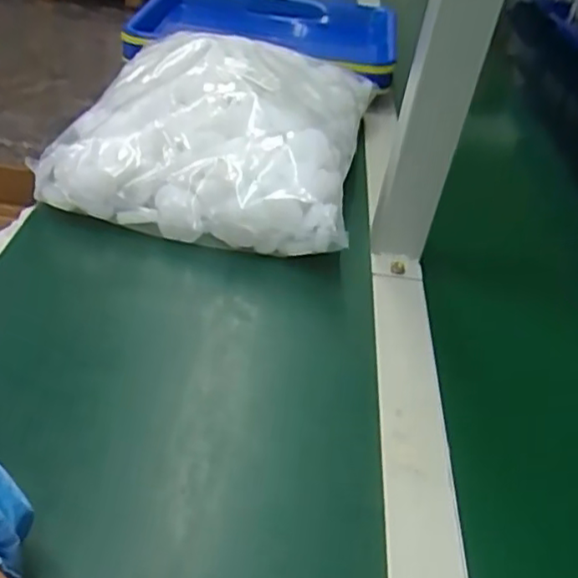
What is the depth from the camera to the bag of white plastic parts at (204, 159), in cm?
61.1
